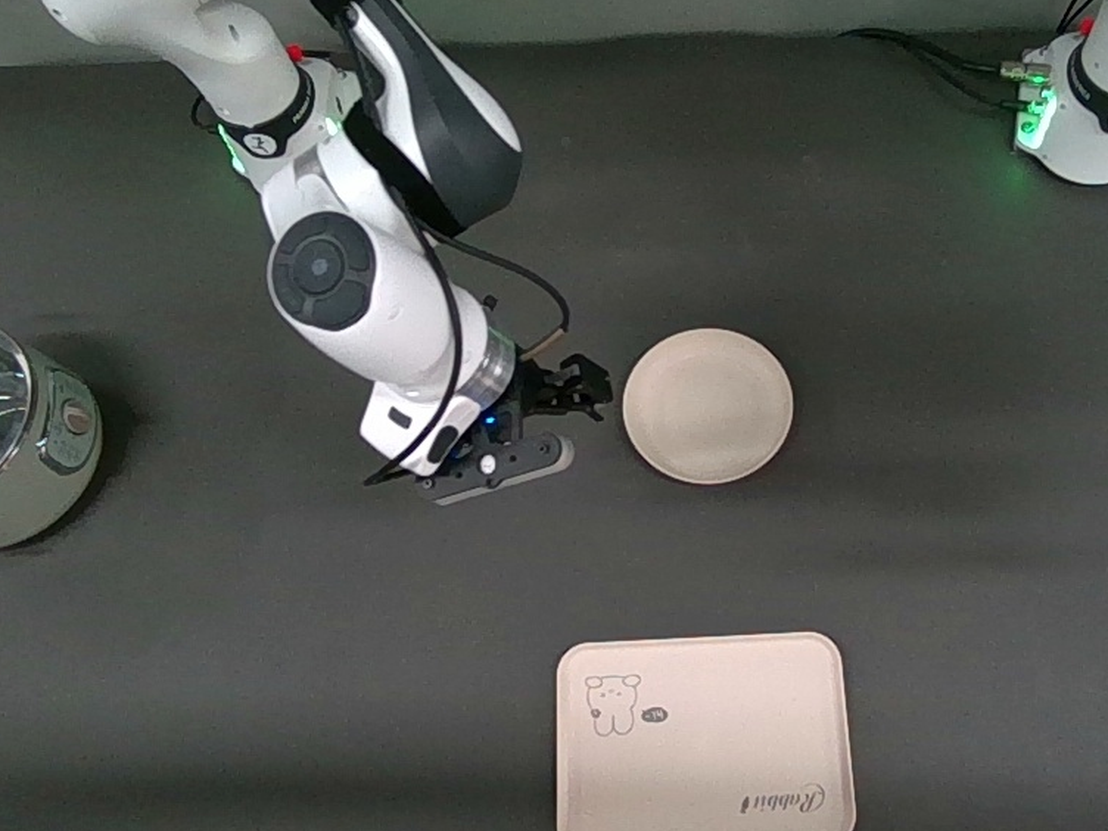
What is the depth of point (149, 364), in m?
1.19
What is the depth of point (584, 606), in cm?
106.6
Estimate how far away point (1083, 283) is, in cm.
117.4
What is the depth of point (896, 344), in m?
1.16
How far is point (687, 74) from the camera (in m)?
1.30
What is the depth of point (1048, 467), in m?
1.09
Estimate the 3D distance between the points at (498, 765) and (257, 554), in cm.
37.2
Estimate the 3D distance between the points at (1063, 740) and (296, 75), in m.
1.16
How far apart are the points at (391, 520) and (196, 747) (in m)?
0.31
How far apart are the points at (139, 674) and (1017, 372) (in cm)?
105.4
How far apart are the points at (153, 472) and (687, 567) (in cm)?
64.5
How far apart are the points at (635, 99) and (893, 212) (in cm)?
37.9
